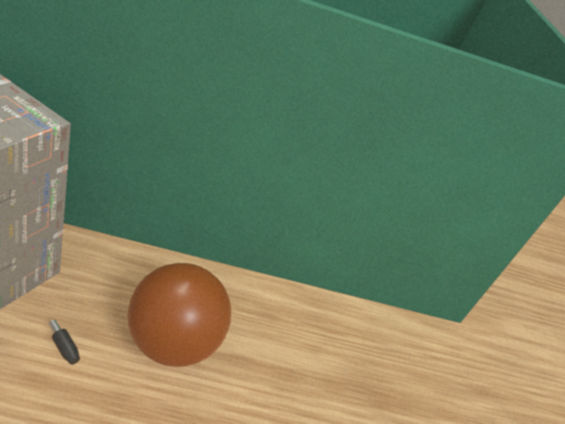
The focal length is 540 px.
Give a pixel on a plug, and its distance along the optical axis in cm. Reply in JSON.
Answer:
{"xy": [64, 343], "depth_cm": 34.0}

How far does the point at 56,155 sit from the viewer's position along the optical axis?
0.32 m

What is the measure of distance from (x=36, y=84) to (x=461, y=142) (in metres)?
0.28

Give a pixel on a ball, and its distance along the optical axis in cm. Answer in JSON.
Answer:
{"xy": [179, 314], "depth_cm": 32.3}

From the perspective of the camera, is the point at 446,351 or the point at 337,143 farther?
the point at 446,351

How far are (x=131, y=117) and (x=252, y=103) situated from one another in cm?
8.3

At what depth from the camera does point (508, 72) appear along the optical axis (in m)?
0.33

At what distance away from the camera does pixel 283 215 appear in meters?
0.41

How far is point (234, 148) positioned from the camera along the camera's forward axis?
0.38 meters

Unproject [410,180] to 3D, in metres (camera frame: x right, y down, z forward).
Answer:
(0.090, -0.022, 0.387)

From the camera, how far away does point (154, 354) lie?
331mm

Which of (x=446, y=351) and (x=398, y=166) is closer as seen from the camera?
(x=398, y=166)

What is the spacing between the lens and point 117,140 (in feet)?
1.23

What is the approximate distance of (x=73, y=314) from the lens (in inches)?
14.52

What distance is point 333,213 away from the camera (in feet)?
1.34

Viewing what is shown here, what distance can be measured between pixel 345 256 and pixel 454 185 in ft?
0.33

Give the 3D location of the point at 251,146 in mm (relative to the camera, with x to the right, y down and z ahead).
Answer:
(-21, -45, 374)

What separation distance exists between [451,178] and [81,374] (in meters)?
0.28
